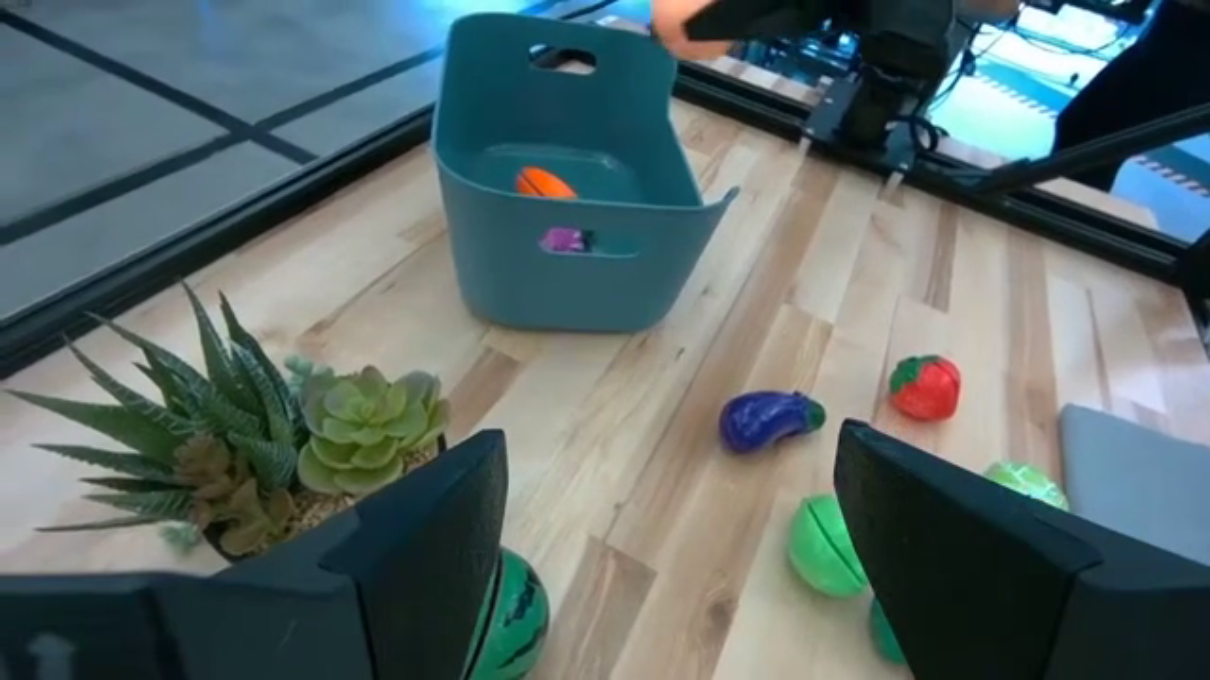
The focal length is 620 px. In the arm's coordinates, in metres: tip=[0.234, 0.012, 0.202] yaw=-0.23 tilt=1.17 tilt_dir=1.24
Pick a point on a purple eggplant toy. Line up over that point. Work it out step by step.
Purple eggplant toy: at (766, 416)
Going straight down, the gripper lands: below the image
Offset right in the image ~ 0.126 m
Offset up in the image ~ 0.173 m
Image right, in the arm's axes = (cos(yaw), sin(yaw)) = (cos(-0.23), sin(-0.23)) = (0.974, -0.228)
Image up, in the arm's axes = (-sin(yaw), cos(yaw)) = (0.228, 0.974)
Move = offset right * image right + offset up * image up = 0.126 * (0.974, -0.228) + 0.173 * (0.228, 0.974) = (0.162, 0.140) m
New position = tip + move = (0.234, 0.012) + (0.162, 0.140) = (0.396, 0.152) m
Distance to move = sqrt(0.162**2 + 0.140**2) = 0.214 m
Lined up before moving (within 0.02 m)? 0.214 >= 0.02, so no
